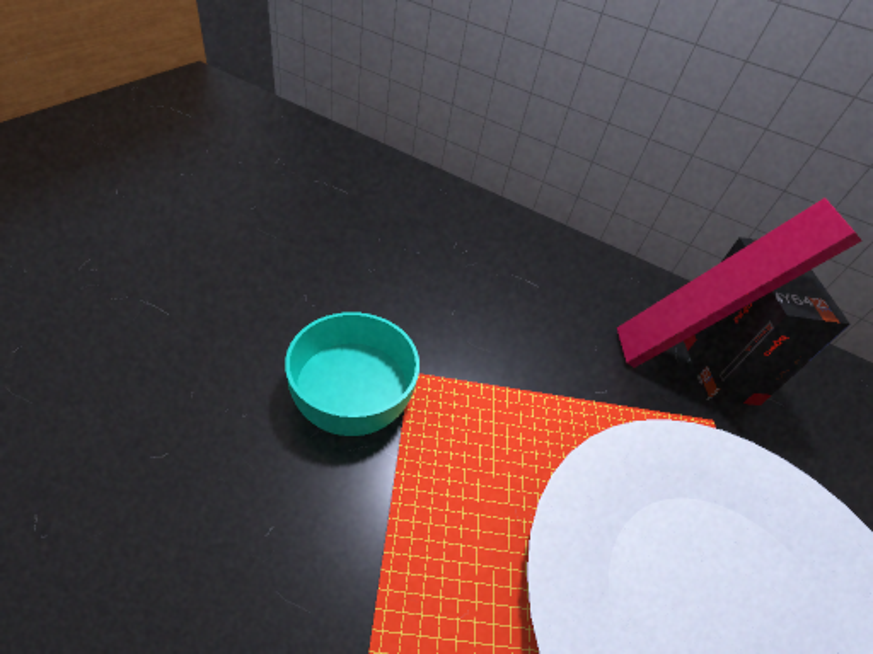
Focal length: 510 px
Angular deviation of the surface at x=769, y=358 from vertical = 0°
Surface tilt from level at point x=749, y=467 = 16°
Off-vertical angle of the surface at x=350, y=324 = 4°
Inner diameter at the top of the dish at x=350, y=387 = 0.091 metres
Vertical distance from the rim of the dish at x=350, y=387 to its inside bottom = 0.030 metres
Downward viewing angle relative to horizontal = 47°
